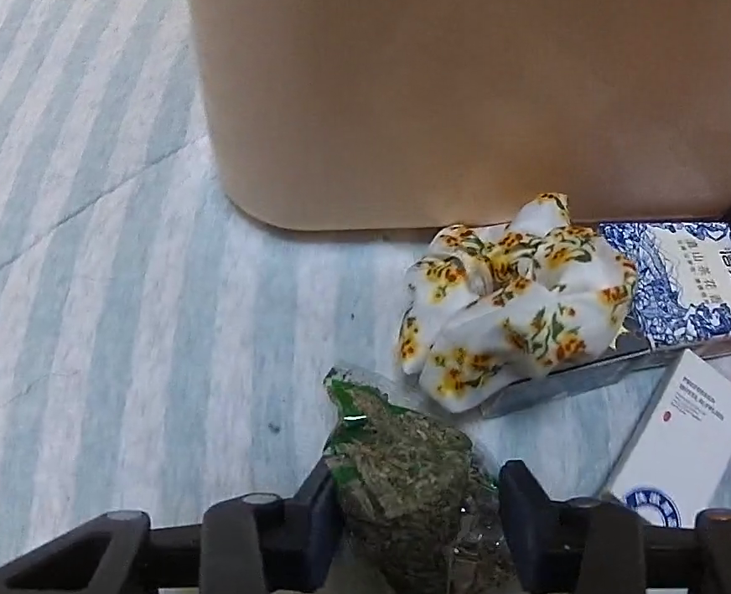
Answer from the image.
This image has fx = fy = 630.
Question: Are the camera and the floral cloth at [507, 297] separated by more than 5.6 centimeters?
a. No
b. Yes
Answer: b

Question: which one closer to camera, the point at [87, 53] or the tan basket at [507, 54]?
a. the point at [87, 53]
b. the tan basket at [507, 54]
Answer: b

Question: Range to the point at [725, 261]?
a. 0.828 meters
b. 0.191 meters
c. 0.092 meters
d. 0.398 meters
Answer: b

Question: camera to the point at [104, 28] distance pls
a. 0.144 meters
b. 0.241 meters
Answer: b

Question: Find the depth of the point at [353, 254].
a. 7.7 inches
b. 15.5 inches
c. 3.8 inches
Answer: a

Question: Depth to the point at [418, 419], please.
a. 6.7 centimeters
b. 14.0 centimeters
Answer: b

